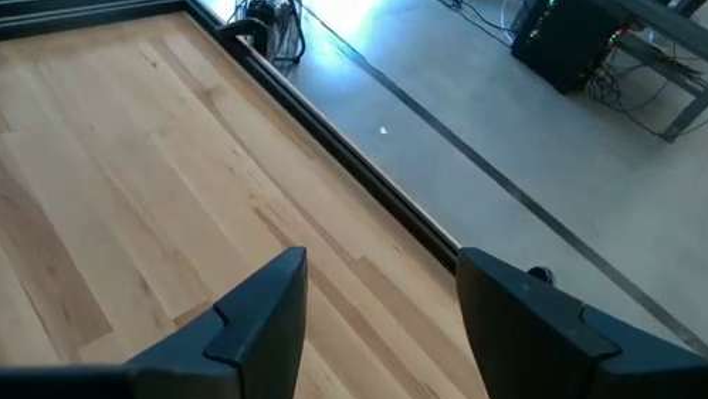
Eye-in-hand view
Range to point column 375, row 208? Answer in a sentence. It's about 580 mm away.
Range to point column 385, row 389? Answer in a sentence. It's about 435 mm away.
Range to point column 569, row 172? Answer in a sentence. It's about 2343 mm away.
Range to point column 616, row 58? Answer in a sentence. It's about 2995 mm away.
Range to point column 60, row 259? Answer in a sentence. It's about 427 mm away.
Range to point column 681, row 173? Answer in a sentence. It's about 2636 mm away.
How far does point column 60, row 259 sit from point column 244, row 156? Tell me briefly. Close to 231 mm.
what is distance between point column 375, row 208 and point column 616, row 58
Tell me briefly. About 3099 mm apart.
